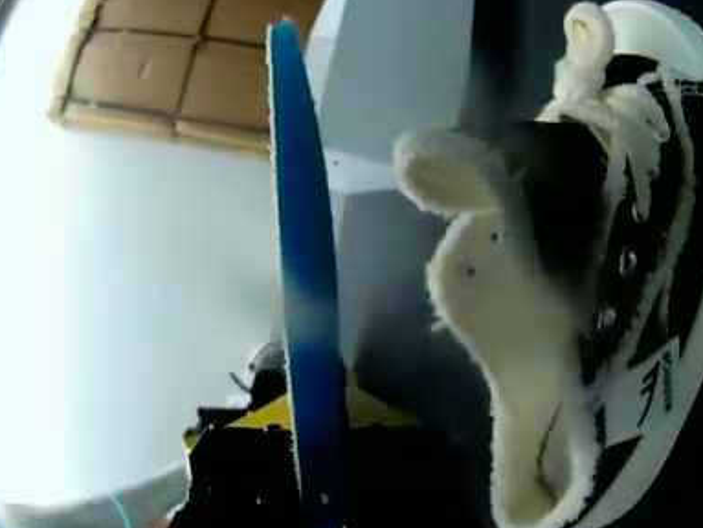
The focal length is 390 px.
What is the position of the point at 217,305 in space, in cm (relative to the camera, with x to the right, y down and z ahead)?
(-54.5, 17.1, 152.1)

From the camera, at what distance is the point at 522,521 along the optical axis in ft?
0.435

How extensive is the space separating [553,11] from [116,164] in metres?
1.595

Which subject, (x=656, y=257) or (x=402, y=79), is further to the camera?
(x=402, y=79)

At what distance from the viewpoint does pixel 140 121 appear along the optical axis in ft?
4.082

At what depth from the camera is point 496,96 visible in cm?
30.3

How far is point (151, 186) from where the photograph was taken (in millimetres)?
1396

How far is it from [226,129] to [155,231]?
1.663ft

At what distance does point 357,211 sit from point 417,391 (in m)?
0.372

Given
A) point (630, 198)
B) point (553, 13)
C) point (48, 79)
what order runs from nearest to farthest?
1. point (630, 198)
2. point (553, 13)
3. point (48, 79)

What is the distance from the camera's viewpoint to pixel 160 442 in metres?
1.519

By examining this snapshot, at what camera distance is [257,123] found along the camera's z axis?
1343 mm

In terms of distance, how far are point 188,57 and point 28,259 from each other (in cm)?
111.5

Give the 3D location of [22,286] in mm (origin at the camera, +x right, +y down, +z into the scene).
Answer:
(-1453, 119, 1273)

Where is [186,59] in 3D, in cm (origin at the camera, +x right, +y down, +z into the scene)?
(-62.9, -78.8, 125.2)

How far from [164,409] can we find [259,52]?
61.62 inches

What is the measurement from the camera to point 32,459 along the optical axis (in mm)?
1314

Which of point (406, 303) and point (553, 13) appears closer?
point (553, 13)

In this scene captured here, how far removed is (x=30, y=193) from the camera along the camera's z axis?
1244mm

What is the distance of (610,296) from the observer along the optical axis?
0.092 meters

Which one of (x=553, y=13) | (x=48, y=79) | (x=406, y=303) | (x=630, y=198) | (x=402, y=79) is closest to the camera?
(x=630, y=198)

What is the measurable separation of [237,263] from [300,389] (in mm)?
1520
